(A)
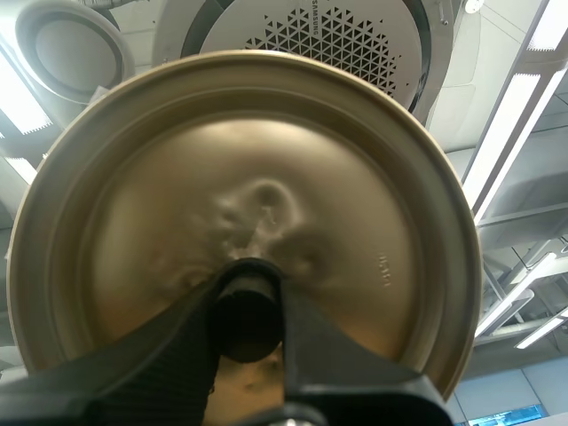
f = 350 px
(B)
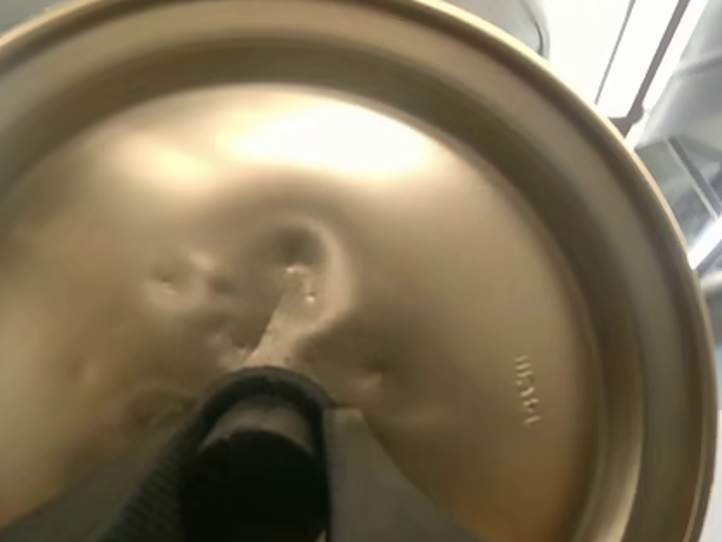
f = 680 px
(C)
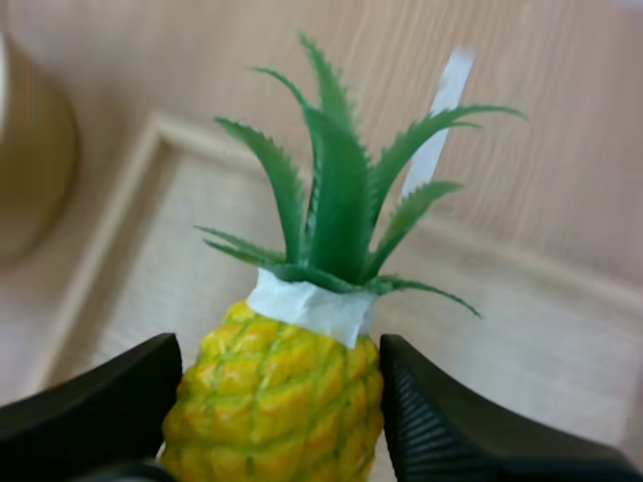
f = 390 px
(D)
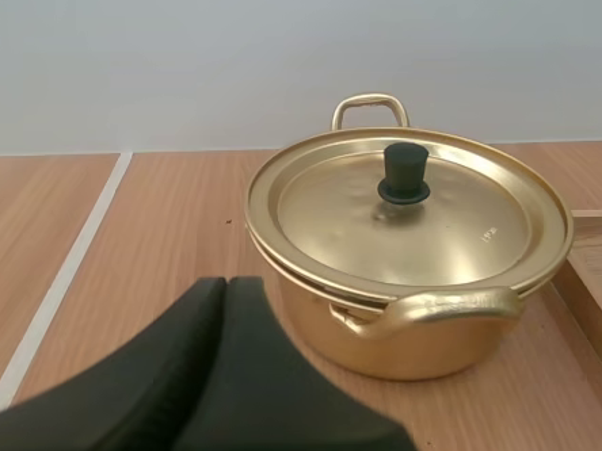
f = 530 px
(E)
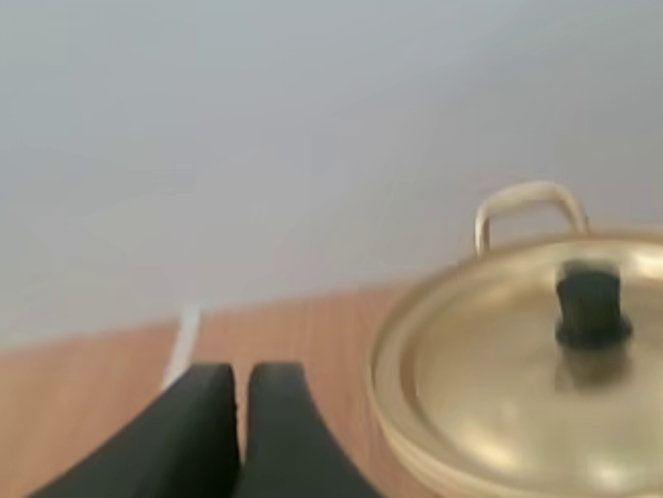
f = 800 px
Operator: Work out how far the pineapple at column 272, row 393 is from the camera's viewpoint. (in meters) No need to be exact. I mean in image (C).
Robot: 0.08
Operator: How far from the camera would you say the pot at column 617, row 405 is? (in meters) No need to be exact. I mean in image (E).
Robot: 0.27
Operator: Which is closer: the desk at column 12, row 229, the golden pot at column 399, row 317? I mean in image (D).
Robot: golden pot
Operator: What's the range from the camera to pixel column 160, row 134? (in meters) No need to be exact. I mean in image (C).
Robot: 0.19
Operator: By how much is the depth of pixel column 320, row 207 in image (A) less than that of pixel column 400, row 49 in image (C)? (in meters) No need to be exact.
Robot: 0.07
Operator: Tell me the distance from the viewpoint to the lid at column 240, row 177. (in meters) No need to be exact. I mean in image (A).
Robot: 0.13
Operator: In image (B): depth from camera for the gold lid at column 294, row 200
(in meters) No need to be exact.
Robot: 0.14
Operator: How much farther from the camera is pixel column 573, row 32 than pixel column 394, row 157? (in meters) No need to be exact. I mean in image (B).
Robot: 2.31
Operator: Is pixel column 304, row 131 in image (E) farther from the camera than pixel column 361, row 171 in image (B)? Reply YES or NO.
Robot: YES
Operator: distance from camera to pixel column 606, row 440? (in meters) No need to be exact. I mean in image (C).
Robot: 0.16
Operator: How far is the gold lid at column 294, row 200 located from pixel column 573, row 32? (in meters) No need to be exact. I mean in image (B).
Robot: 2.59
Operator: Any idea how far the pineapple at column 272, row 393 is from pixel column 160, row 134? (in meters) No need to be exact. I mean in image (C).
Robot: 0.15
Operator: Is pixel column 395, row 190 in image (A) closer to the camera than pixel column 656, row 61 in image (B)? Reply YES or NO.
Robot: YES
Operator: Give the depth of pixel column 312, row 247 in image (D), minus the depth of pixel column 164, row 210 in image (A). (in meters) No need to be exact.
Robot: 0.13
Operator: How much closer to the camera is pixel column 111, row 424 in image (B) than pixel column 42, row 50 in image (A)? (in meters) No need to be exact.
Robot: 1.37
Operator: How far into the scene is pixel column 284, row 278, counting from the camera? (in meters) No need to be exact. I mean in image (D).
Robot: 0.27
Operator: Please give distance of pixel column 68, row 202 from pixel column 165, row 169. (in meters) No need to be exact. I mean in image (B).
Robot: 0.02
